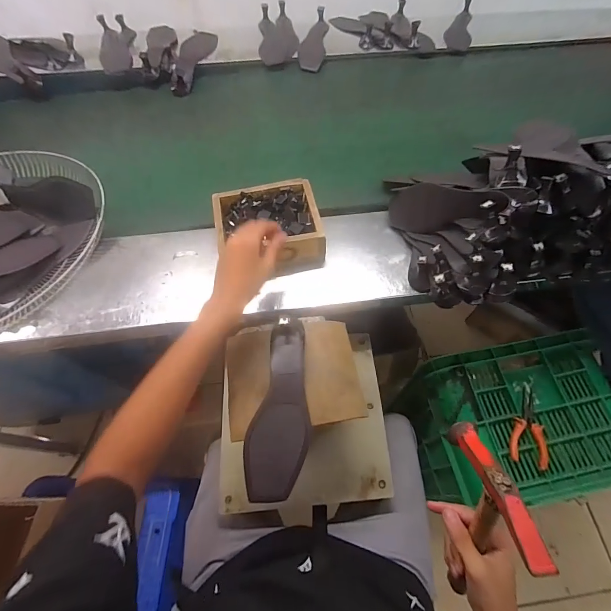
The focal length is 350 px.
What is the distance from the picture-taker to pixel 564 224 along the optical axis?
533 mm

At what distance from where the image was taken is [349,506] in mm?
651

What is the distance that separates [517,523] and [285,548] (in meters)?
0.330

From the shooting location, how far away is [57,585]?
25.1 cm

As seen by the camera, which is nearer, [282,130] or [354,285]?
[354,285]

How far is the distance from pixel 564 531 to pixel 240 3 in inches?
95.06

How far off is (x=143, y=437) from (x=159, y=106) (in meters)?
0.858

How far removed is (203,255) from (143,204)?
0.270 meters

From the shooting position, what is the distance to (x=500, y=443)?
2.196 feet

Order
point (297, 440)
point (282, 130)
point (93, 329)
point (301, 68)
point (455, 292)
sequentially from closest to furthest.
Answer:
point (297, 440) → point (455, 292) → point (93, 329) → point (282, 130) → point (301, 68)

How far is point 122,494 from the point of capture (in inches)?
13.85

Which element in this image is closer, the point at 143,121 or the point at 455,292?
the point at 455,292

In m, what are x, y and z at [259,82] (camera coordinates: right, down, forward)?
(-0.120, -0.593, 0.919)

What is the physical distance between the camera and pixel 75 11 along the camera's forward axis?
4.997ft

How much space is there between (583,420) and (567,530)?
0.662m

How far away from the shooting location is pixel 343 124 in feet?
2.750

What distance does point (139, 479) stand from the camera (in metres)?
0.383

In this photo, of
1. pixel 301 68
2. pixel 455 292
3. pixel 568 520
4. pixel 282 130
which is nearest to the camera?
pixel 455 292

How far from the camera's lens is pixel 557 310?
1201 millimetres

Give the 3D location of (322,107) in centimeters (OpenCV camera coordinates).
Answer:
(4.4, -50.5, 87.4)

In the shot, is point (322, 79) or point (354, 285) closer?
point (354, 285)

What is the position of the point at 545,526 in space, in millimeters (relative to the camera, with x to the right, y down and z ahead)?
(766, 703, 1077)

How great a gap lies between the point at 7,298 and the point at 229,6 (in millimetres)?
1672
